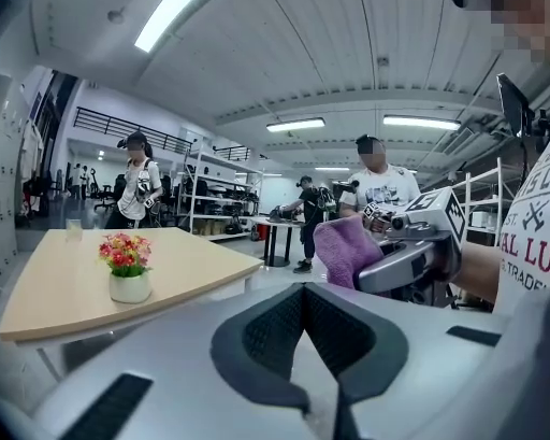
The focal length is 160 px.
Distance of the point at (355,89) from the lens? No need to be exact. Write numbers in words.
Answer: one hundred eighty-five centimetres
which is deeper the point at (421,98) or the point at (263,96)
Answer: the point at (263,96)
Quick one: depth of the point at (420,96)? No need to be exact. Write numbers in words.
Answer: one hundred thirty-two centimetres
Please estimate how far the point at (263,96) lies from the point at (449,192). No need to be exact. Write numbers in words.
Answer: three hundred twenty-nine centimetres
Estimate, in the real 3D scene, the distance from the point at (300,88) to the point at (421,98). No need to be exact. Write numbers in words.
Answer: one hundred ninety centimetres
